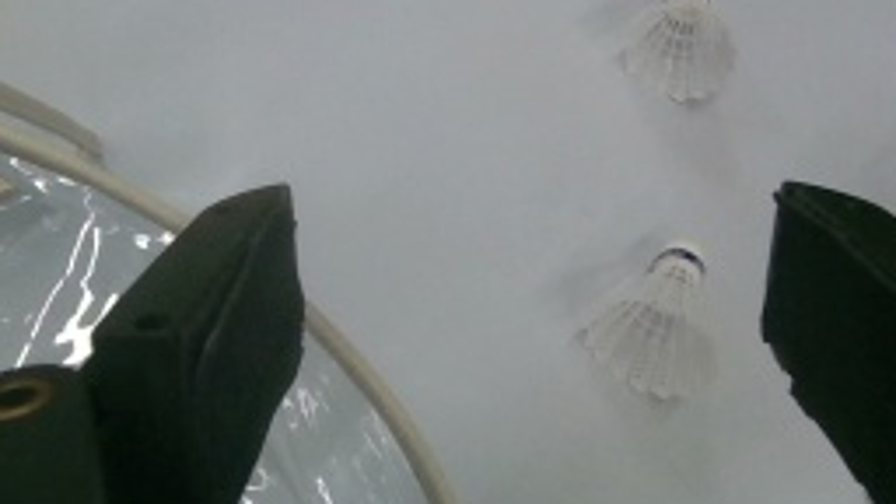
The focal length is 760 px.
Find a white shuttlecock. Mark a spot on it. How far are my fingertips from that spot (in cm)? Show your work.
Where the fingertips would meet: at (523, 239), depth ≈ 11.4 cm
White shuttlecock: at (645, 341), depth ≈ 39.6 cm
Forward = object depth − fingertip depth = 39.6 − 11.4 = 28.2 cm
Right of the fingertips ≈ 8.8 cm
Down from the fingertips ≈ 7.2 cm
Straight-line distance = √(forward² + right² + down²) = √(28.2² + 8.8² + 7.2²) = 30.4 cm
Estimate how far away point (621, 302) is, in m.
0.399
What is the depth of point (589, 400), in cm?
37.4
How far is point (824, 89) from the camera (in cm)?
50.6
